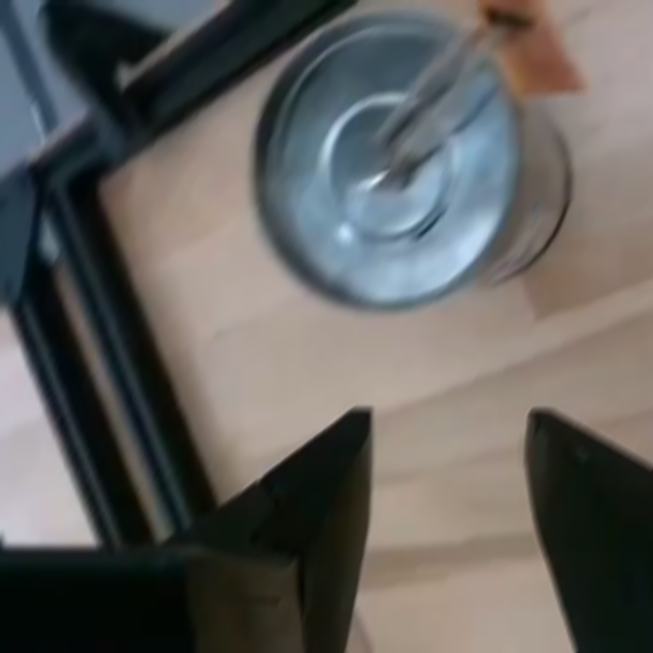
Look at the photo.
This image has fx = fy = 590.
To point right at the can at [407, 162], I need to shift 7 mm to the left and 44 mm up.
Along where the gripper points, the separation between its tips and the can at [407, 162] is 72 mm.
